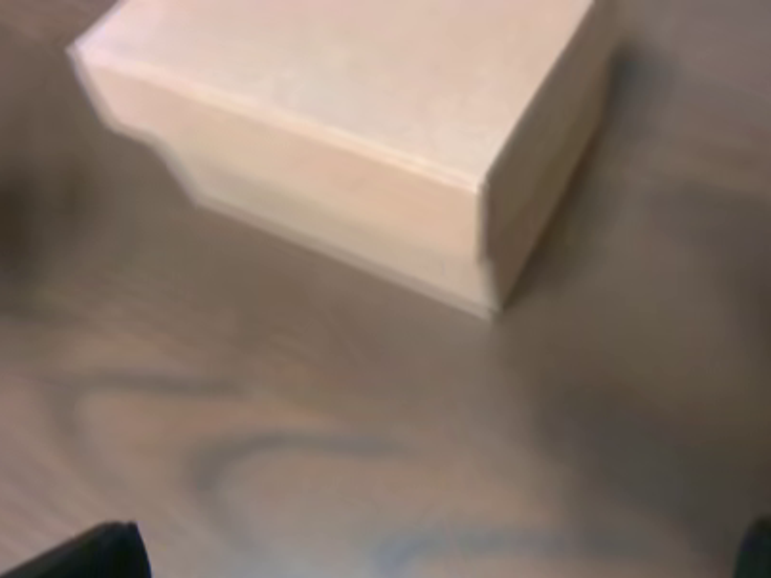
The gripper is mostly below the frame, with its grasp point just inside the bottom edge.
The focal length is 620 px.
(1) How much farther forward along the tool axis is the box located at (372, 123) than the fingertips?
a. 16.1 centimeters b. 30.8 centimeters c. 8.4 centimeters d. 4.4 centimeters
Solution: a.
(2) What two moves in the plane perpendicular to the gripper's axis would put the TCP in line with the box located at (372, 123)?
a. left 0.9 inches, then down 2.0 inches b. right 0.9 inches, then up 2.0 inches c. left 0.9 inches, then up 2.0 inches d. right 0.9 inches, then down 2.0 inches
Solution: c.
